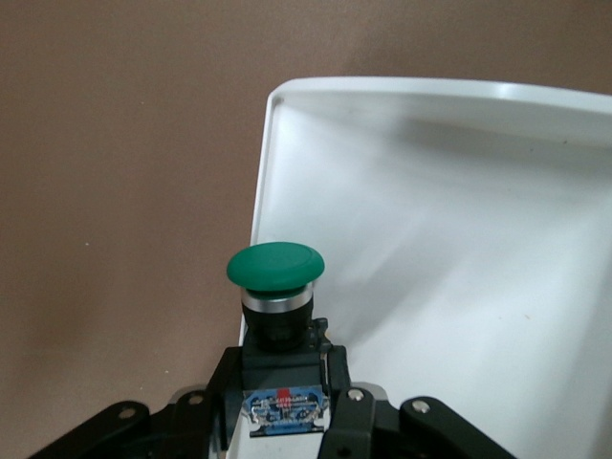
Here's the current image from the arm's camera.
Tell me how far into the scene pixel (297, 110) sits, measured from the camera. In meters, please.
Approx. 0.157 meters

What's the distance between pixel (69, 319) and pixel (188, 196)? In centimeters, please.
Approx. 13.3 centimeters

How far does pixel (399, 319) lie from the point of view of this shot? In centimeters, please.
Approx. 20.5 centimeters

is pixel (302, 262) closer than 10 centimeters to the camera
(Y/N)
N

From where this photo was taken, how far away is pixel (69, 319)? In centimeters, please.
Approx. 27.2 centimeters

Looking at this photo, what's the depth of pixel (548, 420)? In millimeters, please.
Approx. 195 millimeters

